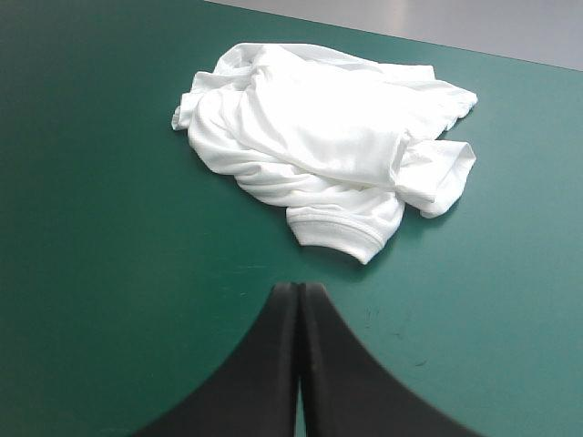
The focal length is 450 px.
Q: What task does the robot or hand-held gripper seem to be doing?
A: It seems to be about to pick up, spread out or fold a piece of fabric.
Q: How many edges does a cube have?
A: Twelve edges.
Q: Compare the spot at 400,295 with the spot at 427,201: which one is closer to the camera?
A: The spot at 400,295.
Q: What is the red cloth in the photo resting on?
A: The cloth is white, not red, and it rests on a dark green surface.
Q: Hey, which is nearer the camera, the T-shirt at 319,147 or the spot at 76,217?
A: The spot at 76,217.
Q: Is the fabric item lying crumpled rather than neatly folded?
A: Yes, it's crumpled.
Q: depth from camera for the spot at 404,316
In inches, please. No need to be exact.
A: Approximately 13 inches.
